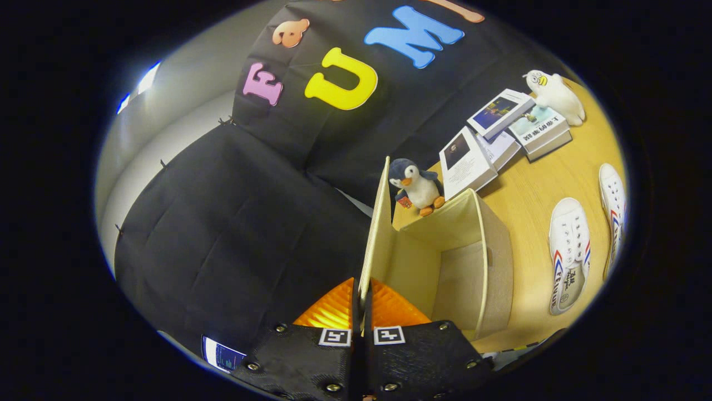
(1) Please compute the straight-line distance between the penguin plush at column 414, row 186 and the spot at pixel column 276, row 177. Report lengths in centimetres.
Solution: 79.9 cm
(2) How far from the spot at pixel column 430, row 205 is the spot at pixel column 499, row 256, in centimetres?
Solution: 42.6 cm
(3) From the camera's point of view, is the penguin plush at column 414, row 186 or the spot at pixel column 286, row 262 farther away?
Solution: the spot at pixel column 286, row 262
(4) Depth of the spot at pixel column 217, row 197 from the viewer, in centimetres?
Solution: 74.3 cm
(5) From the camera's point of view, is the spot at pixel column 300, row 175 more than 300 cm away? Yes or no?
Solution: no
(6) I need the depth offset of the spot at pixel column 430, row 205 relative to the spot at pixel column 499, row 256, please. Report lengths in centimetres.
Solution: 41.3 cm
(7) Range to the spot at pixel column 330, row 244, in centimetres?
Solution: 96.4 cm
